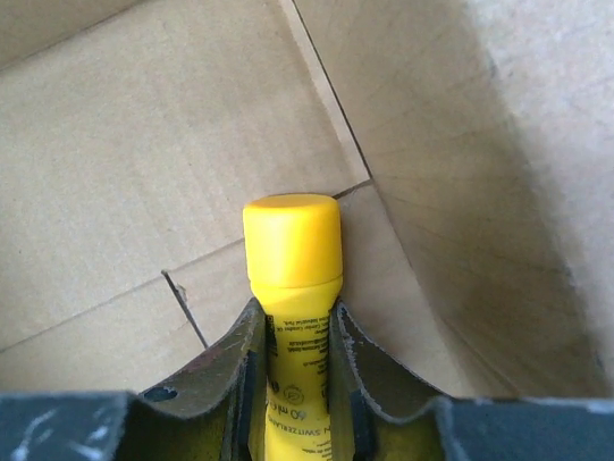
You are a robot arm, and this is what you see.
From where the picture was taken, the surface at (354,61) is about 102 millimeters away.
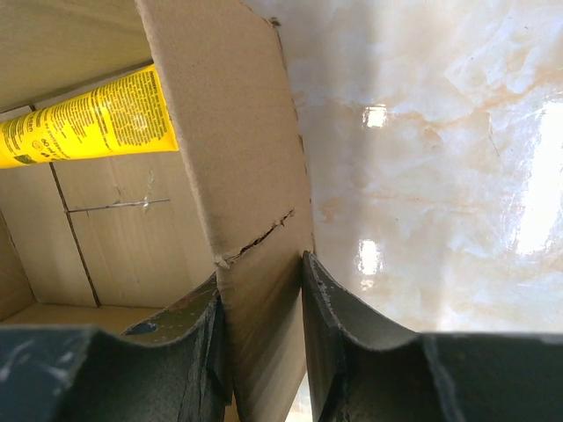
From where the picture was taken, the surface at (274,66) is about 155 millimeters away.
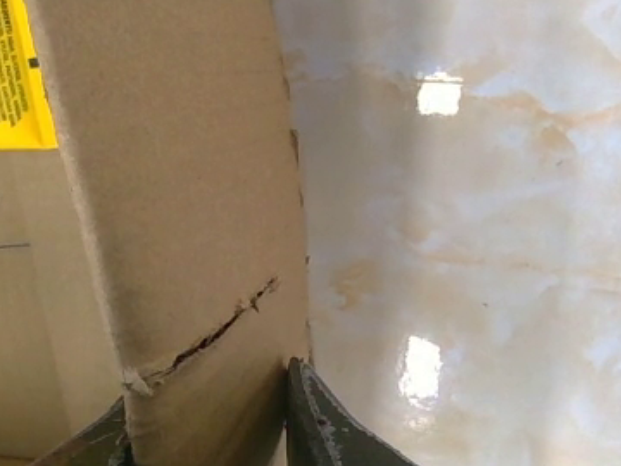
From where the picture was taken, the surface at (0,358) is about 220 millimeters away.
